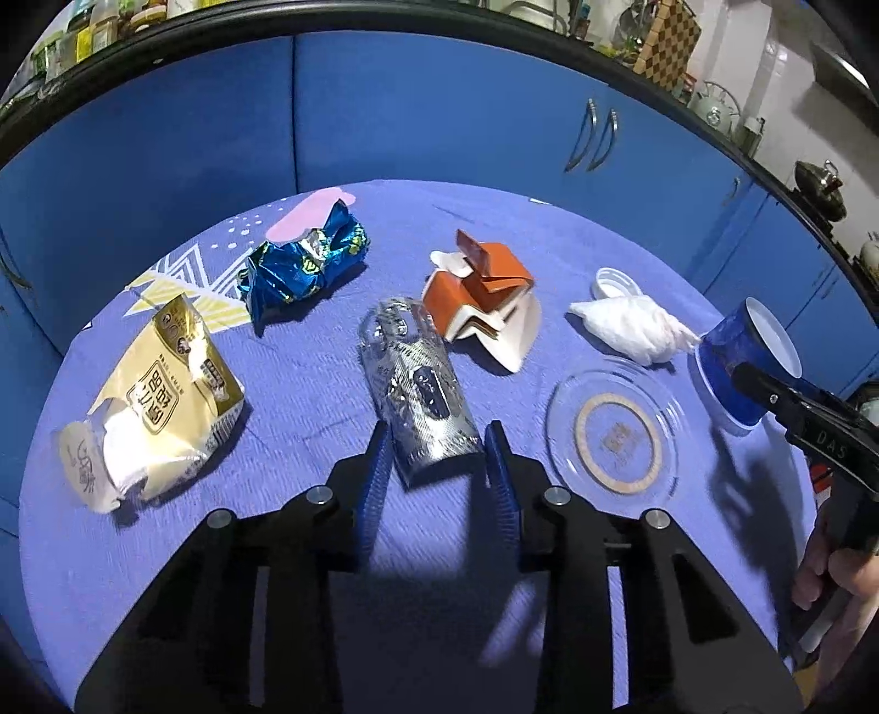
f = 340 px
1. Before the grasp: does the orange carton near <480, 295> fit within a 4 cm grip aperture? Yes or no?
no
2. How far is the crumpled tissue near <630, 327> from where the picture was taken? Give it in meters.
Estimated at 0.172 m.
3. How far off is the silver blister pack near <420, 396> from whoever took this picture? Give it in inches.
Its depth is about 4.8 in.
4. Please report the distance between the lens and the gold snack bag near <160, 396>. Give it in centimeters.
9.7 cm from the camera.
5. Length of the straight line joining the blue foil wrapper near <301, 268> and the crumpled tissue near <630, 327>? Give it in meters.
About 0.181 m apart.
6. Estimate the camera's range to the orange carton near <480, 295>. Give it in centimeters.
Estimated at 16.2 cm.
